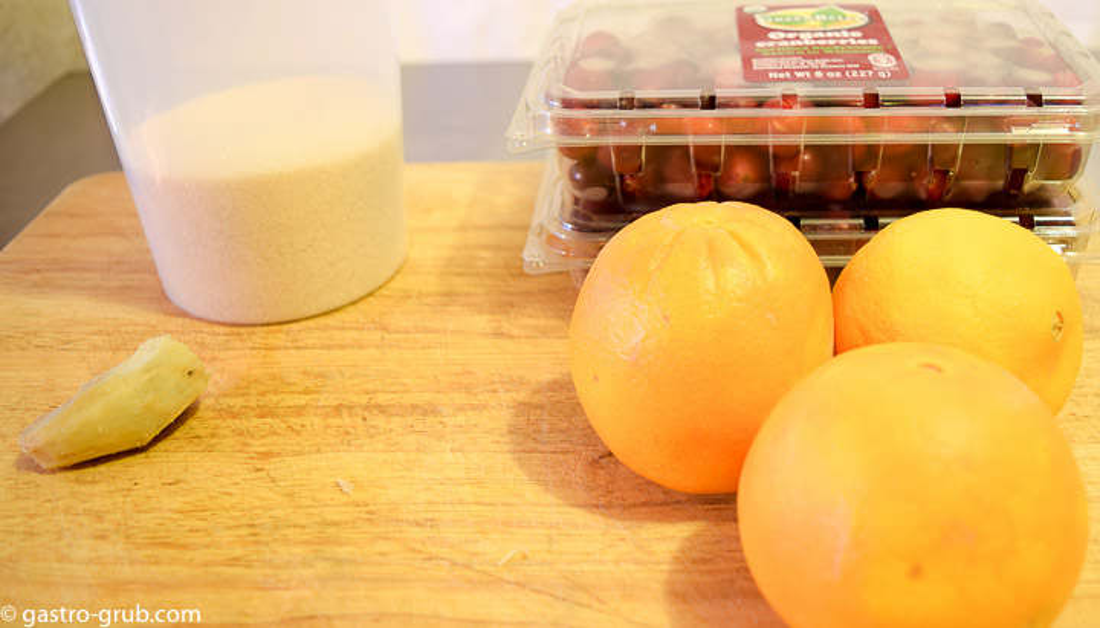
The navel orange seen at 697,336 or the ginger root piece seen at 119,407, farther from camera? The more distant is the ginger root piece.
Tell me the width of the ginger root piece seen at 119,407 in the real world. Approximately 2.5 centimeters.
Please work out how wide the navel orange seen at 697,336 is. 7.6 centimeters or so.
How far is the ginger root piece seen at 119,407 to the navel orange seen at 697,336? It comes to 17.8 centimeters.
